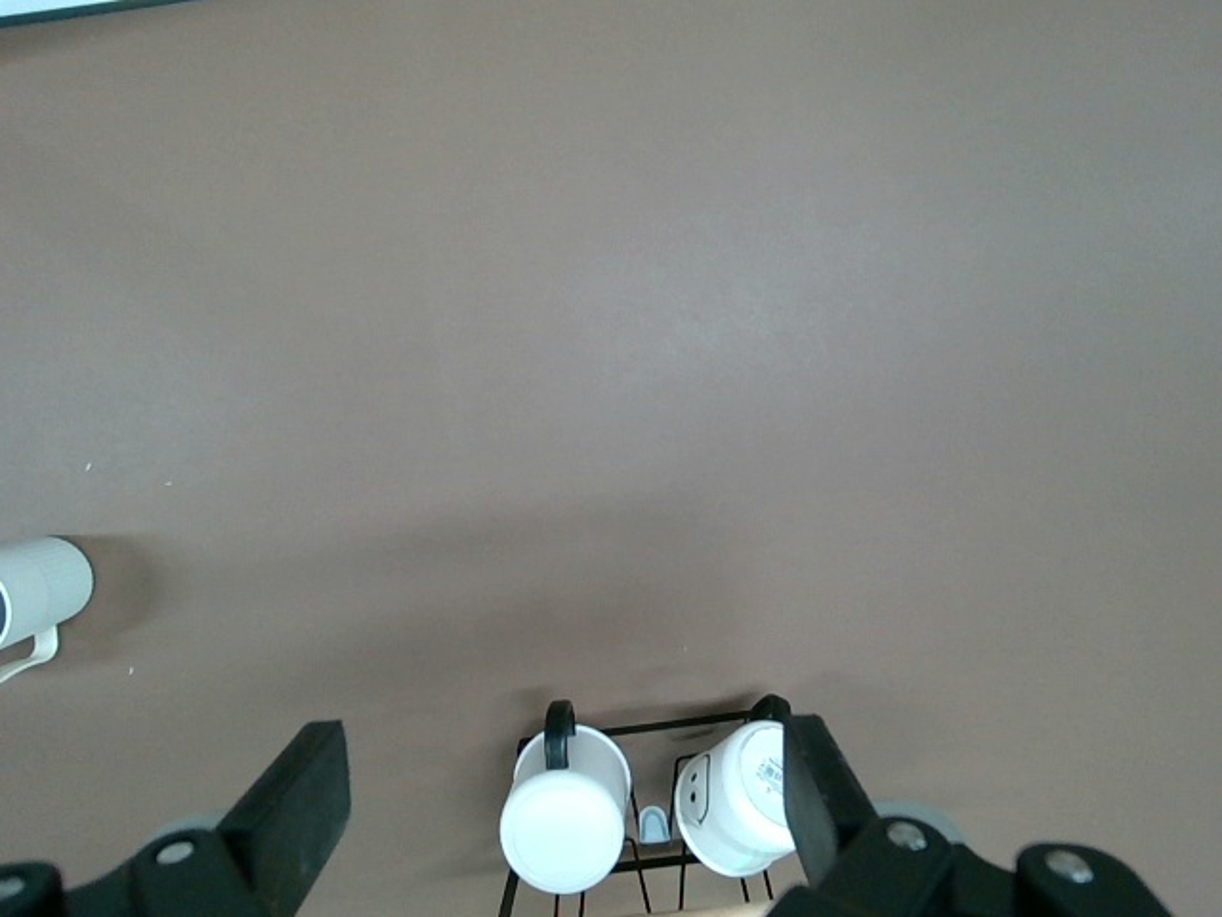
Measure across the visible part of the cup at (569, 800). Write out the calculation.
True span ≈ 7.8 cm
Edge pixels: (514, 785), (622, 815)
Span in the image = √((622 - 514)² + (815 - 785)²) = 112 px
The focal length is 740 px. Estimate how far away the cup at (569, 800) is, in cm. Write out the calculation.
Distance = focal length · true span / span in the image = 740 · 7.8 / 112 = 51.5 cm
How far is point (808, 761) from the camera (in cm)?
12.9
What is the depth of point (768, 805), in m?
0.486
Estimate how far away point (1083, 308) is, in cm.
61.4
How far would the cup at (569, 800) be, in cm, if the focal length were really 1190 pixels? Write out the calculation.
Distance = focal length · true span / span in the image = 1190 · 7.8 / 112 = 82.9 cm
